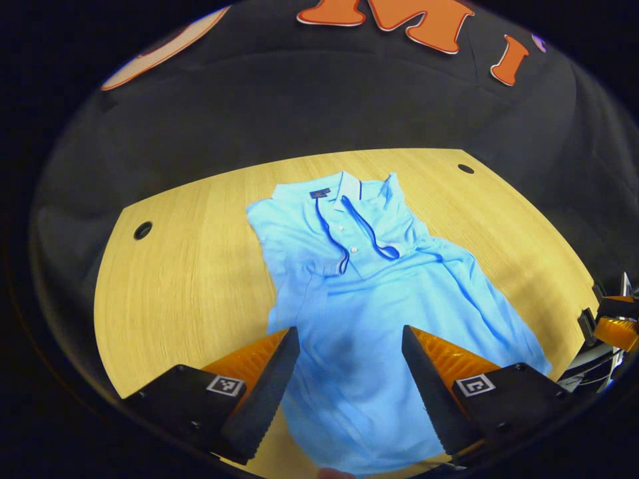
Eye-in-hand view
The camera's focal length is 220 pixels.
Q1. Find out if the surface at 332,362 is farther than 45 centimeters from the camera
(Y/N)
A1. N

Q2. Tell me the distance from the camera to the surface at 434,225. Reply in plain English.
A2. About 33.2 centimeters.

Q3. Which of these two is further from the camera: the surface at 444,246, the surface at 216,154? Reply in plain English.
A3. My answer is the surface at 216,154.

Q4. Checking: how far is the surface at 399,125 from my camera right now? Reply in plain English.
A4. 46.3 centimeters or so.

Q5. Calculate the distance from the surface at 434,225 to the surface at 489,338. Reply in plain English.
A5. Estimated: 23.3 centimeters.

